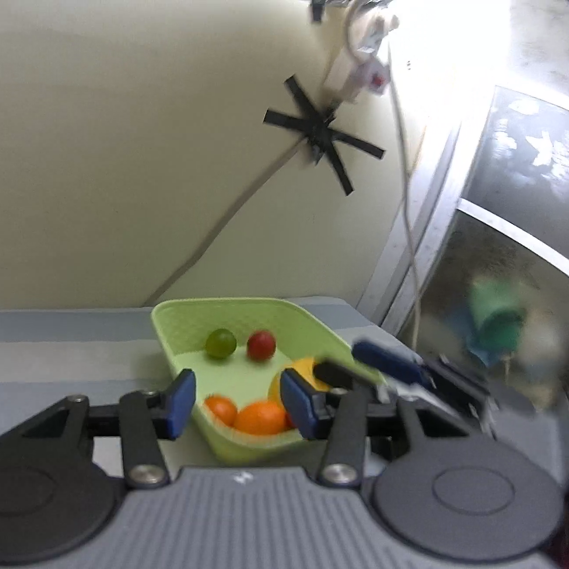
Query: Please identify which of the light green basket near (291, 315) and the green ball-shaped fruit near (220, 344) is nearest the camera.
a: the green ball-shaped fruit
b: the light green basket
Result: a: the green ball-shaped fruit
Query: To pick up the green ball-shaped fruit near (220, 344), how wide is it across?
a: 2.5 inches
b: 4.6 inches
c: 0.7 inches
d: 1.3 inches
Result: d: 1.3 inches
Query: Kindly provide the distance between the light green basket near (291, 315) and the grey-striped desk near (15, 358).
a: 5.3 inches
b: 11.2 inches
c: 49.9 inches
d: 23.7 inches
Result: b: 11.2 inches
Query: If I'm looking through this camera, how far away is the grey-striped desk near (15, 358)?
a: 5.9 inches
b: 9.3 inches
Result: b: 9.3 inches
